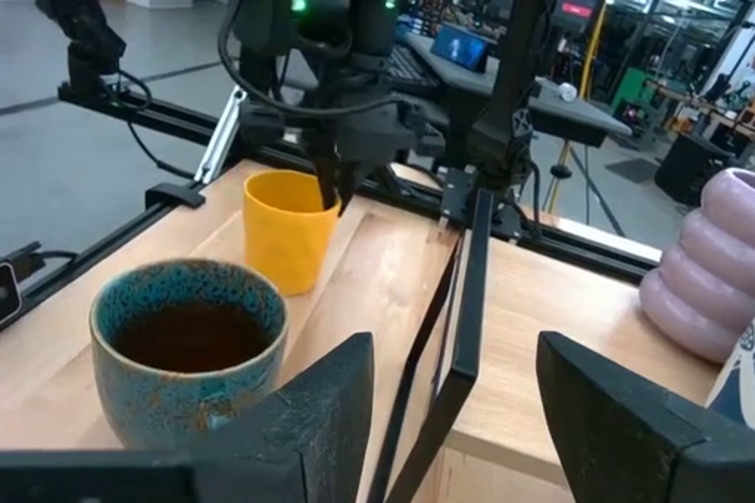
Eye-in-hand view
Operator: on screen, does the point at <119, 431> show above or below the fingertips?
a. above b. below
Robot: b.
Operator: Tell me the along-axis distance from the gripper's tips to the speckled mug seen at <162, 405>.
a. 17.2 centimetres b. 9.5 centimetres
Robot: b.
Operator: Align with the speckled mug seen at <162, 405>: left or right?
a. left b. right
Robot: a.
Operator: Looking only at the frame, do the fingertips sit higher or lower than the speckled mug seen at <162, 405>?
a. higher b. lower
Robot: a.
